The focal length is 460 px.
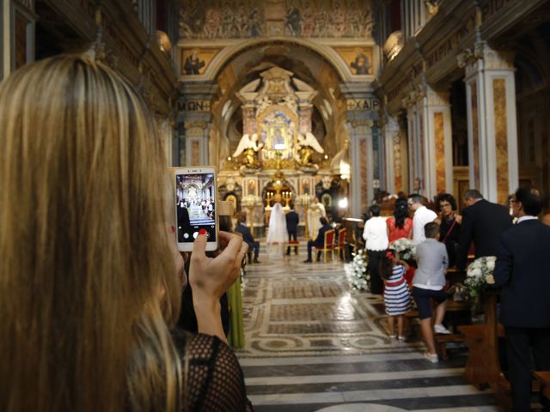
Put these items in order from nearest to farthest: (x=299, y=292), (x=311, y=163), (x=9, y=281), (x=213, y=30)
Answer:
(x=9, y=281)
(x=299, y=292)
(x=213, y=30)
(x=311, y=163)

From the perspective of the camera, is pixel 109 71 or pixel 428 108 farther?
pixel 428 108

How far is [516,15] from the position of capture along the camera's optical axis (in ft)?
26.9

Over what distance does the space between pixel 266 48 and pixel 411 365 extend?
17.6 metres

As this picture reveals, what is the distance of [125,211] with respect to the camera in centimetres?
78

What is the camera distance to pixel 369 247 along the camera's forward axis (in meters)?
7.71

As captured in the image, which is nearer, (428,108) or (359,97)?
(428,108)

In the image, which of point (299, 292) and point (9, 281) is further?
point (299, 292)

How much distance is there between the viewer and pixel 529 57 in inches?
539

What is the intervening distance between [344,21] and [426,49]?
7.28 m

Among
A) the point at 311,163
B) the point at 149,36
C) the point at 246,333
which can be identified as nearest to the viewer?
the point at 246,333

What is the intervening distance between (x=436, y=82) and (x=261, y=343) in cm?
978

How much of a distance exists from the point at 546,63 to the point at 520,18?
6.32 metres

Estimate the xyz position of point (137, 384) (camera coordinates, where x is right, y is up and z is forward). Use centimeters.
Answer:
(-23, -29, 75)

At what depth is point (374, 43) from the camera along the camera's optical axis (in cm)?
1900

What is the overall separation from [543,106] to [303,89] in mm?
16108

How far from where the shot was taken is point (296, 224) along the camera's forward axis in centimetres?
1591

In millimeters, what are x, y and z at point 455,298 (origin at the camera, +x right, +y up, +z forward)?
(2204, -1126, 5602)

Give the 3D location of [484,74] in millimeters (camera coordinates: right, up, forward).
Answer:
(4410, 2780, 9688)

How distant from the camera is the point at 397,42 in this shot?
16453 mm

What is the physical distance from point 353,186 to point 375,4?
7517 millimetres

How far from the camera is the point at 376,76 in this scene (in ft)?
62.0

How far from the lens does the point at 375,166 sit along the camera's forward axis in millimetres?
18859
